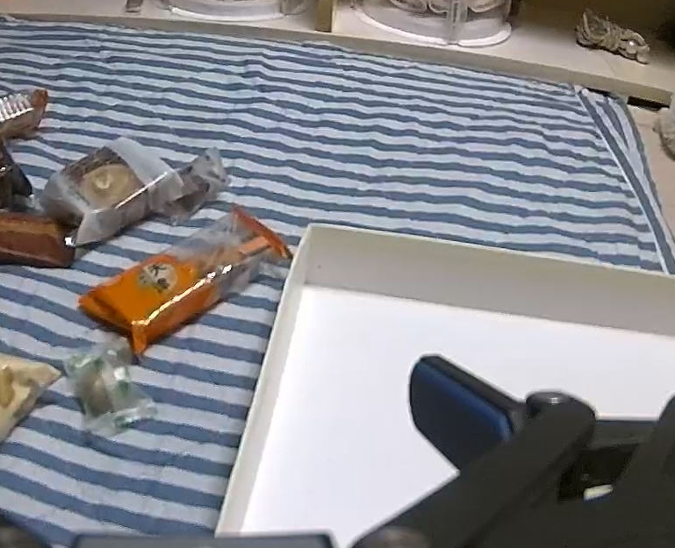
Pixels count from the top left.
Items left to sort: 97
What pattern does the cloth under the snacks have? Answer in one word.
Striped

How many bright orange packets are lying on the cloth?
Just one

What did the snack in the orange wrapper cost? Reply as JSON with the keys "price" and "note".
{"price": null, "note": "The photo doesn't show what it cost, so I can't tell."}

i need the depth for pixel 341,80
Give it in inches. Tell me briefly.
Along the camera's viewing axis, pixel 341,80 is 24.9 inches out.

Which has the larger depth value, the shallow white cardboard tray at 388,253 or pixel 376,150? Answer in a sentence.
Of the shallow white cardboard tray at 388,253 and pixel 376,150, the more distant from the viewpoint is pixel 376,150.

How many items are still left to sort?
There are 97 items left to sort.

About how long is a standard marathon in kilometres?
About 42 kilometres

